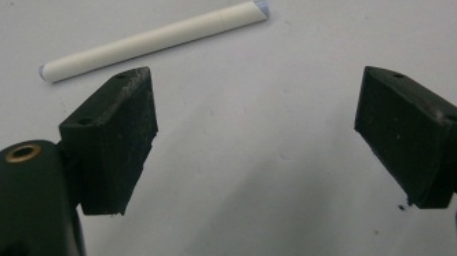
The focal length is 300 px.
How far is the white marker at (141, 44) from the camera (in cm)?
18.1
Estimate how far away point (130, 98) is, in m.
0.089
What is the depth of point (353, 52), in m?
0.150
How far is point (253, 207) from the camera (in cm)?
11.9
